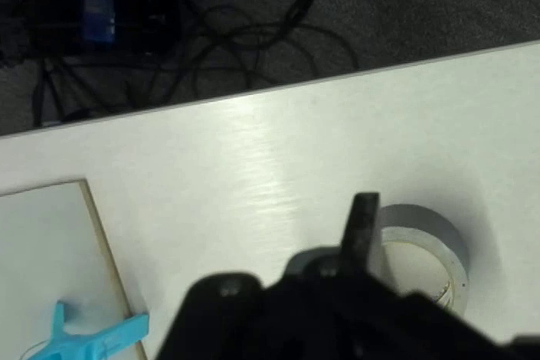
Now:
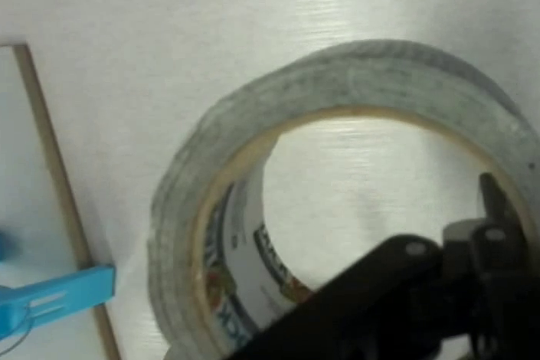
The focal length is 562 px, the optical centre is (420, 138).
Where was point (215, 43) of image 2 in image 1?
[213, 167]
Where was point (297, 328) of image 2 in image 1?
on the gripper
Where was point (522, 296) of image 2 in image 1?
on the gripper
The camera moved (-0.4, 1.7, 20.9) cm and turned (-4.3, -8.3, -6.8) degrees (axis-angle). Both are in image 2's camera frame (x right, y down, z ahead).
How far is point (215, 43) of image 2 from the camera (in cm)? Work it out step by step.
In image 1: (213, 167)
Lens distortion: small
Corrected for the turn = (213, 167) rotated by (4.3, 8.3, 6.8) degrees = (302, 105)
Parallax in x = 302 - 215 = 87 px
Pixels from centre = 302 - 420 = -118 px
Depth = (focal length * move right - pixels from centre * move ahead) / parallax = (562 * (-0.4) - (-118) * 20.9) / 87 = (-224.8 - (-2466.2)) / 87 = 2241.4 / 87 = 25.8 cm
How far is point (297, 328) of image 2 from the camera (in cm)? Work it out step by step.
In image 1: it moves with the camera, so can't triangulate
Depth by eye: about 9.7 cm
